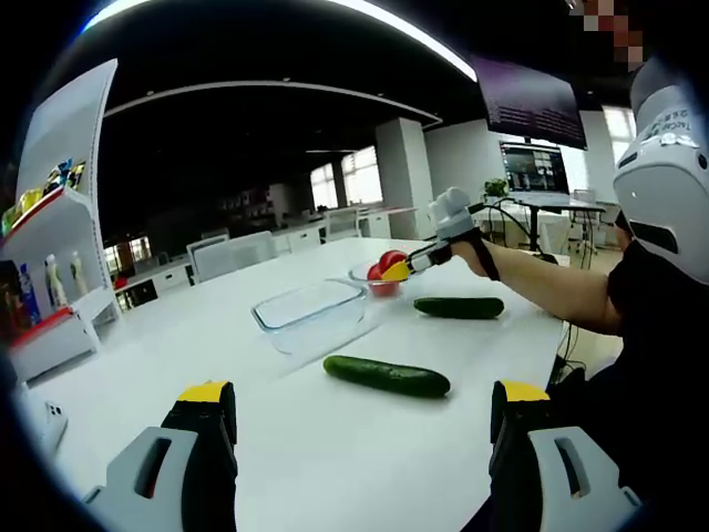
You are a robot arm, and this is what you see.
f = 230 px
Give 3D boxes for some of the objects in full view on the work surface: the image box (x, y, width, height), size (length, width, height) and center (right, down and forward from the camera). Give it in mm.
green cucumber: [323, 356, 128, 42]; [150, 22, 31]; [32, 131, 244] mm

